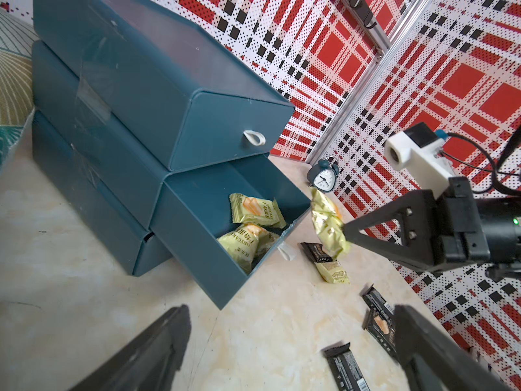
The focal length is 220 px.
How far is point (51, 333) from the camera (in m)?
0.193
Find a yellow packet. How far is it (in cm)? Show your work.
Pixel: (257, 210)
Edges: (230, 207), (281, 213)
Apparent size = √((281 - 230)² + (213 - 207)²) = 51 px
True size ≈ 7.8 cm
Distance = focal length × true size / apparent size = 220 × 7.8 / 51 = 33.6 cm
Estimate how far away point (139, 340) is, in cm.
7.3
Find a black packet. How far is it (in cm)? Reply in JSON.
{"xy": [345, 371], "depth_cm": 31.0}
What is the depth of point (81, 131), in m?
0.220
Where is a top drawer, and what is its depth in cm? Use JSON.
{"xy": [178, 88], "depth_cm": 15.7}
